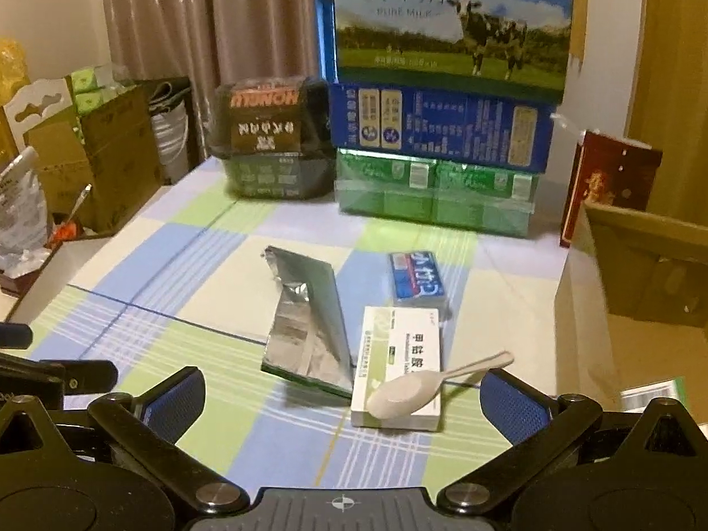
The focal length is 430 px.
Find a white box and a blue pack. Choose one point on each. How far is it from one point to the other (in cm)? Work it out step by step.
White box: at (398, 342), depth ≈ 37.5 cm
Blue pack: at (417, 285), depth ≈ 42.7 cm
Gap in the image plane ≈ 5.5 cm
Depth gap = 42.7 - 37.5 = 5.2 cm
Distance = sqrt(gap in the image plane^2 + depth gap^2) = sqrt(5.5^2 + 5.2^2) = 7.6 cm
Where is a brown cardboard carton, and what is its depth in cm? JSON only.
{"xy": [117, 159], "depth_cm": 117.8}
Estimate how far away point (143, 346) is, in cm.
41.2
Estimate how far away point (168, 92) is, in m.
1.444
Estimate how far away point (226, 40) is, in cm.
142.6
